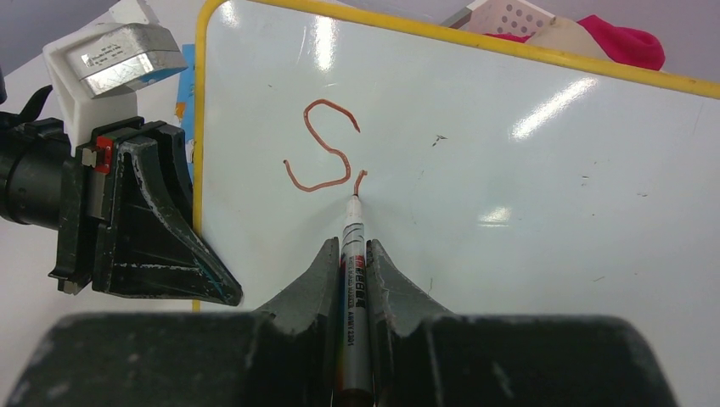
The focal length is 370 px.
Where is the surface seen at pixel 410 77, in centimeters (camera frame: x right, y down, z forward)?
(2.6, -6.3, 18.1)

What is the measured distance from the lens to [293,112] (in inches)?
7.78

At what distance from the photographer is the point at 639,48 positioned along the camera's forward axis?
382 millimetres

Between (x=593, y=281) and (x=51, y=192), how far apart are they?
0.301 metres

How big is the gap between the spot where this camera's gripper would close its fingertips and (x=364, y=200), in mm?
62

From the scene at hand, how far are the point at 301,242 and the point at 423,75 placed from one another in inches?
4.66

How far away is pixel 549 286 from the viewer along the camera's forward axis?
20.3 cm

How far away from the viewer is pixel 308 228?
0.727 feet

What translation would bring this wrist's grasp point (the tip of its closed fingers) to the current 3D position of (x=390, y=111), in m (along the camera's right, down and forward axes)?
(0.018, -0.065, 0.039)

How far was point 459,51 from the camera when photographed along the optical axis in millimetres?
173

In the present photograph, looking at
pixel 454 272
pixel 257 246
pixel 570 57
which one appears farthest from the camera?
pixel 257 246

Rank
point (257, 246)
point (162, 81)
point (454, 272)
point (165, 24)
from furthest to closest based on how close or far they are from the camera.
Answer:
point (165, 24), point (162, 81), point (257, 246), point (454, 272)

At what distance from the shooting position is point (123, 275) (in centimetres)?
22.5

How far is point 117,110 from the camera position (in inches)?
8.36

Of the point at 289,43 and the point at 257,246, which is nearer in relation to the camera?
the point at 289,43

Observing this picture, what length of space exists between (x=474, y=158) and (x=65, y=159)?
0.691 feet

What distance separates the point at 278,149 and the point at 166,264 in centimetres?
10.4

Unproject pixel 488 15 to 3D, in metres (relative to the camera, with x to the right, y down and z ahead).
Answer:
(0.170, -0.247, 0.475)

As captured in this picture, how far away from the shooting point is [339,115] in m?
0.194

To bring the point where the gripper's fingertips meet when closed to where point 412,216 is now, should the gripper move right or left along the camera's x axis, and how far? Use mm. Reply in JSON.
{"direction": "right", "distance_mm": 32}

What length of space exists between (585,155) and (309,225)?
15.1 centimetres

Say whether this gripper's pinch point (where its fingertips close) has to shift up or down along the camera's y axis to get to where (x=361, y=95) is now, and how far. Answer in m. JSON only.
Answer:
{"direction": "up", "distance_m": 0.073}

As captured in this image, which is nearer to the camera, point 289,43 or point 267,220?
point 289,43

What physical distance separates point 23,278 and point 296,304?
42.0cm

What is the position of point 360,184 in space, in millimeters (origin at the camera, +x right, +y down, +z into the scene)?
(1, -11, 205)

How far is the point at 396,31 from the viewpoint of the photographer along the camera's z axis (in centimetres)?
17.6

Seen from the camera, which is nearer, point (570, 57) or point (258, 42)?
point (570, 57)
